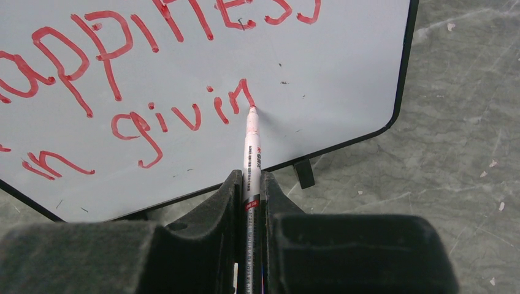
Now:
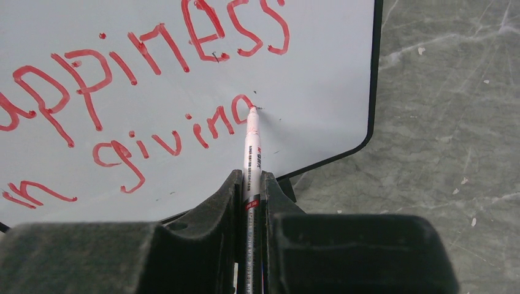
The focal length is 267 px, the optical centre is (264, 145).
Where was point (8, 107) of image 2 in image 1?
[27, 72]
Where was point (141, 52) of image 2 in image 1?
[164, 16]
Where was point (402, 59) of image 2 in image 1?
[430, 36]
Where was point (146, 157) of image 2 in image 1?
[165, 130]
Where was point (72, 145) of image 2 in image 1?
[91, 115]
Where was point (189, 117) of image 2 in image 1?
[211, 89]
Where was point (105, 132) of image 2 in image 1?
[124, 102]
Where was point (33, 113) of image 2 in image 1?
[52, 79]
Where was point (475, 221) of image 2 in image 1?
[503, 205]
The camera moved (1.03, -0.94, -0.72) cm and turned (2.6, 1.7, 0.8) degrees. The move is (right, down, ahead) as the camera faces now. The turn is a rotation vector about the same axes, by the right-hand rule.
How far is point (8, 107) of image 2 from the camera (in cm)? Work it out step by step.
Match in image 1: (27, 72)
Lens distortion: small
With the camera's turn undone = (27, 72) rotated by (-2.6, -1.7, -0.8) degrees = (14, 86)
Shift in y = 86 − 107 = -21 px
Pixels from centre = 86 − 145 = -59 px
Depth = (focal length × move down − pixels from centre × move ahead) / shift = (267 × (-0.94) − (-59) × (-0.72)) / (-21) = (-250.98 − 42.48) / (-21) = -293.46 / (-21) = 14.0 cm
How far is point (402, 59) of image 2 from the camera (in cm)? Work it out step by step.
Match in image 1: (430, 36)
Lens distortion: small
With the camera's turn undone = (430, 36) rotated by (-2.6, -1.7, -0.8) degrees = (415, 49)
Shift in x = 415 − 402 = 13 px
Pixels from centre = 415 − 264 = 151 px
Depth = (focal length × move right − pixels from centre × move ahead) / shift = (267 × 1.03 − 151 × (-0.72)) / 13 = (275.01 − (-108.72)) / 13 = 383.73 / 13 = 29.5 cm
